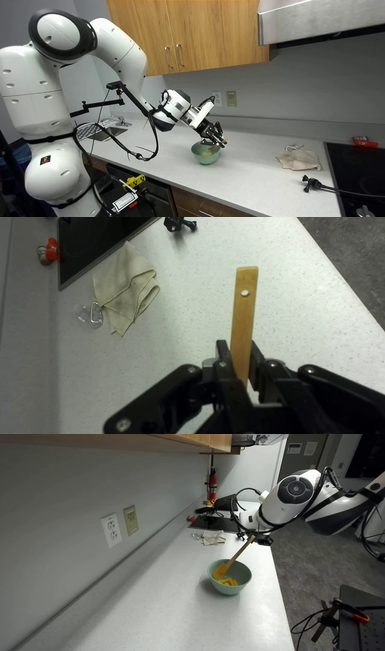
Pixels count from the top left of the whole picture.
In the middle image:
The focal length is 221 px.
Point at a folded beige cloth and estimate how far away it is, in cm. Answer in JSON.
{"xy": [126, 283], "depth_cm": 47.3}
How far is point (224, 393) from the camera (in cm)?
9.4
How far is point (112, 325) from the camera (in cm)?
46.9
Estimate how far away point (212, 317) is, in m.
0.368
